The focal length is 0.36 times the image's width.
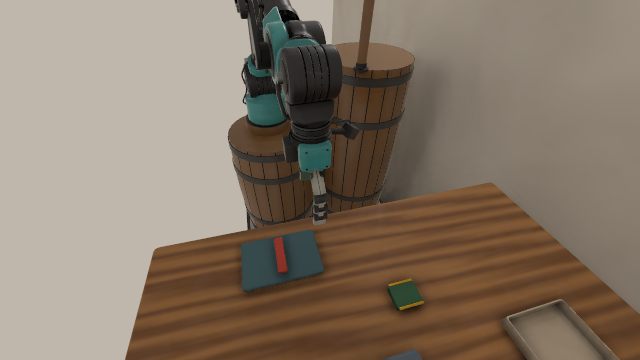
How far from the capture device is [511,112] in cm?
75.7

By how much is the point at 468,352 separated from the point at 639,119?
1.928ft

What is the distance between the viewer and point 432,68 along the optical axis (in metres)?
1.058

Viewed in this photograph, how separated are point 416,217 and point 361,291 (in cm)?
26.9

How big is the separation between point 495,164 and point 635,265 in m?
0.395

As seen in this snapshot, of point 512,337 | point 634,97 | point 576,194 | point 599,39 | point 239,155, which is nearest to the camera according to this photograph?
point 512,337

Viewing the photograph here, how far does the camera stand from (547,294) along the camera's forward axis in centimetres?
52.7

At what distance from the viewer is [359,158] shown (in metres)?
1.088

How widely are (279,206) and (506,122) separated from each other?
3.018 ft

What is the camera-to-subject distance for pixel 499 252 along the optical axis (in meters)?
0.600

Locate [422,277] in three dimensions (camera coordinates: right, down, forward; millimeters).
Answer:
(231, 220, 551)

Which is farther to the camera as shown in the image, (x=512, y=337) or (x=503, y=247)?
(x=503, y=247)

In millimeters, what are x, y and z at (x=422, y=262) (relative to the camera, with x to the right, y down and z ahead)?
(242, 195, 578)

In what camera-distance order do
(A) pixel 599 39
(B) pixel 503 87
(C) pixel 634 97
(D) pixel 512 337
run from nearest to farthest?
(D) pixel 512 337, (C) pixel 634 97, (A) pixel 599 39, (B) pixel 503 87

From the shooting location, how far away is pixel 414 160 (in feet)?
4.258

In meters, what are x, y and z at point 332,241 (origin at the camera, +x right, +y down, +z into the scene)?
(0.031, 0.155, 0.616)

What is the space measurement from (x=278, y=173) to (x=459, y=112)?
29.84 inches

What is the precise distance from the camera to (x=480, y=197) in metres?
0.735

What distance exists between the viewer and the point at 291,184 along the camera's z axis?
3.563 feet

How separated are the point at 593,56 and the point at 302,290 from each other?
0.838m

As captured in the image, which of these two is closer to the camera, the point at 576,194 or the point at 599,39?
the point at 599,39

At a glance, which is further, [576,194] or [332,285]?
[576,194]

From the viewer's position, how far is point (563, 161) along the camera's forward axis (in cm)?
64.4
